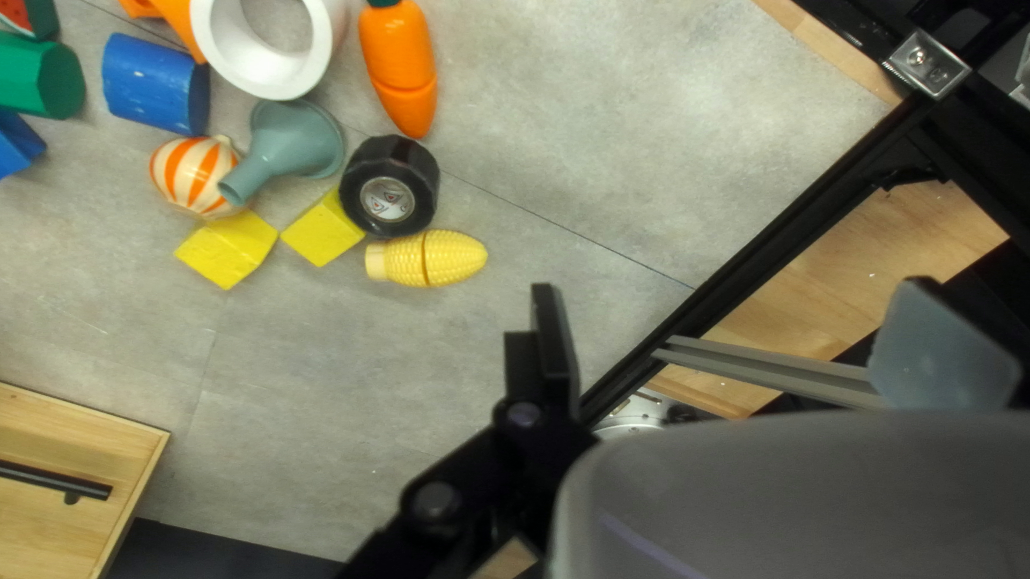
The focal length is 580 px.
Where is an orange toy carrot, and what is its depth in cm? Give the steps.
Pixel: (402, 66)
Endpoints: (369, 77), (434, 63)
Apparent span = √((434 − 369)² + (77 − 63)²) = 66 px
Physical span ≈ 3.3 cm
Depth = focal length × physical span / apparent span = 580 × 3.3 / 66 = 29.0 cm
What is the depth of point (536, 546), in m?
0.108
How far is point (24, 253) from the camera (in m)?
0.420
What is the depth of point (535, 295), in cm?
13.8
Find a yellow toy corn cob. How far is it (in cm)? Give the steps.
Pixel: (427, 258)
Endpoints: (365, 258), (487, 258)
Apparent span = 487 − 365 = 122 px
Physical span ≈ 8.0 cm
Depth = focal length × physical span / apparent span = 580 × 8.0 / 122 = 38.0 cm
